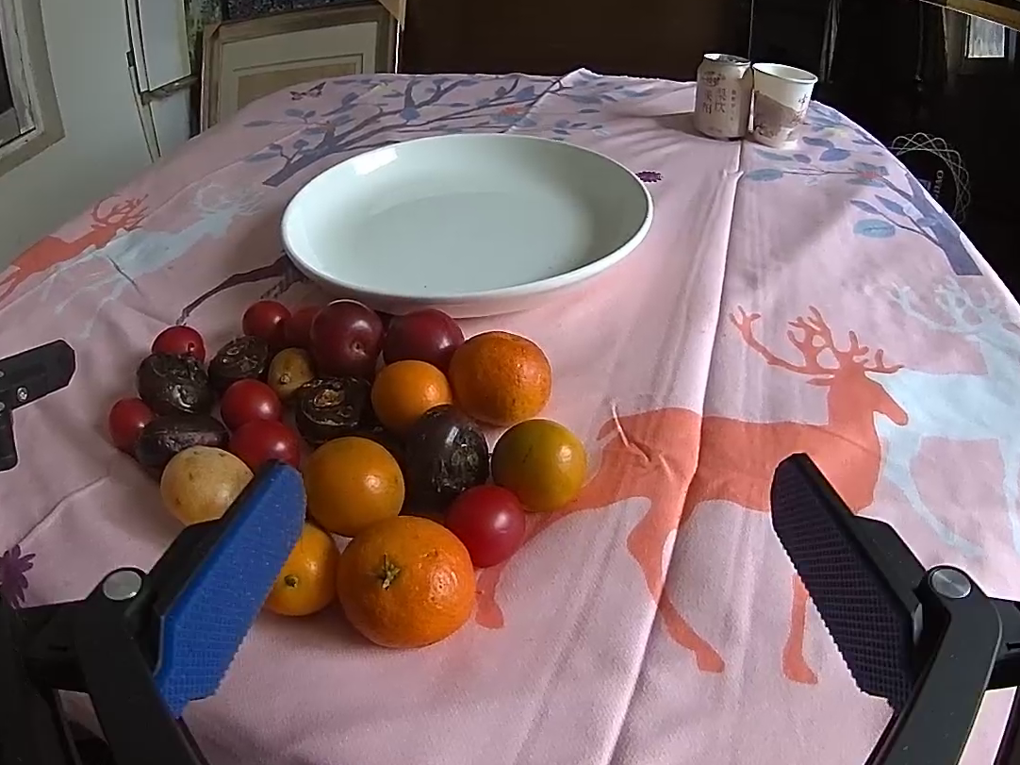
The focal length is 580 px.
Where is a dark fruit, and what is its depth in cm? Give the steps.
Pixel: (346, 330)
Opposite edges: (343, 376), (349, 300)
Apparent size = sqrt((349 - 343)^2 + (376 - 300)^2) = 76 px
Actual size: about 3.7 cm
Depth = focal length * actual size / apparent size = 580 * 3.7 / 76 = 28.2 cm
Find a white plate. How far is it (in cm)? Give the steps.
Pixel: (467, 224)
Opposite edges: (282, 231), (650, 219)
Apparent size = sqrt((650 - 282)^2 + (231 - 219)^2) = 368 px
Actual size: about 24.7 cm
Depth = focal length * actual size / apparent size = 580 * 24.7 / 368 = 38.9 cm
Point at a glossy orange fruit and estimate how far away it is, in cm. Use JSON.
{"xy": [403, 577], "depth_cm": 15.6}
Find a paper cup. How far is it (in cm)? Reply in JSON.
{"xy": [781, 88], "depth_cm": 55.1}
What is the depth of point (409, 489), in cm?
21.2
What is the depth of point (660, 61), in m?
1.290
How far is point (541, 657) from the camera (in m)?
0.164
